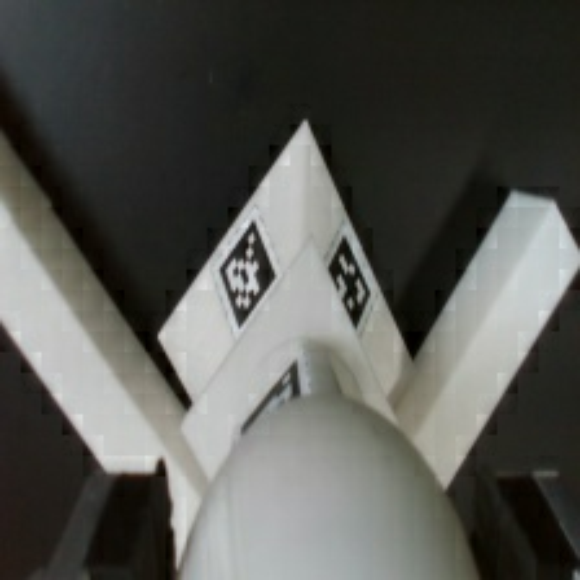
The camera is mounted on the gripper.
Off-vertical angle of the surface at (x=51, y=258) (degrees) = 8 degrees
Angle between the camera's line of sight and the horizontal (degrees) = 77 degrees
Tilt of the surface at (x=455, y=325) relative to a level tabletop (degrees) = 90 degrees
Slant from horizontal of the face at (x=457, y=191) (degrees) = 0 degrees
